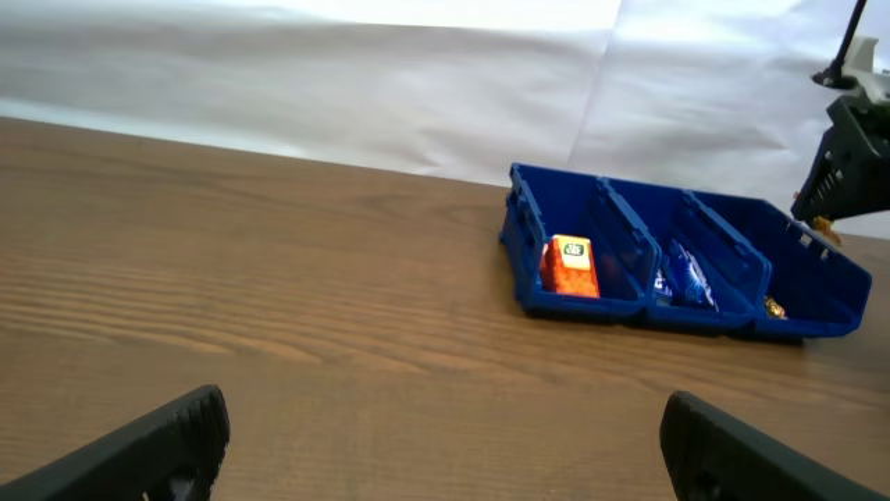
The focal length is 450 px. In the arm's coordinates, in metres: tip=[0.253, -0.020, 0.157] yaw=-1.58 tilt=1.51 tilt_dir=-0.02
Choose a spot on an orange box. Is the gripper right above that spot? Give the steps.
Orange box: at (566, 262)
Spot straight below the gripper: below the image
Error right in the image ≈ 0.115 m
Error up in the image ≈ 0.275 m
Image right, in the arm's axes = (cos(yaw), sin(yaw)) = (cos(-1.58), sin(-1.58)) = (-0.009, -1.000)
Image up, in the arm's axes = (-sin(yaw), cos(yaw)) = (1.000, -0.009)
Move = error right × image right + error up × image up = 0.115 × (-0.009, -1.000) + 0.275 × (1.000, -0.009) = (0.274, -0.117) m
Goal = tip + move = (0.253, -0.020) + (0.274, -0.117) = (0.527, -0.137) m
Distance to move = √(0.274² + (-0.117)²) = 0.298 m
Lined up (within 0.02 m)? 0.298 ≥ 0.02, so no
